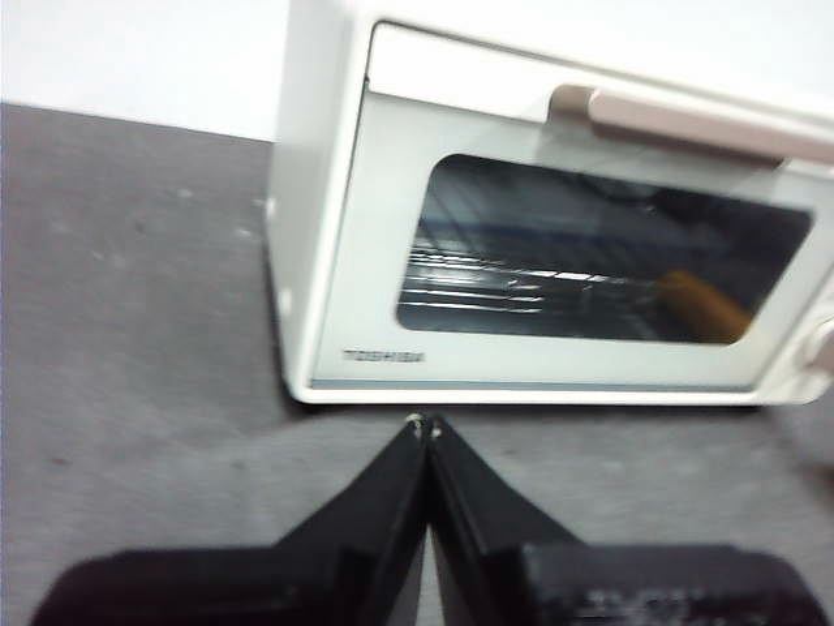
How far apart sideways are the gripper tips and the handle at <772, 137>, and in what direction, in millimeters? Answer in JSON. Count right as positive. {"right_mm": 154}
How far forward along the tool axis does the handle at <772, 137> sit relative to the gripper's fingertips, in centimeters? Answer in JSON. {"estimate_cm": 17}
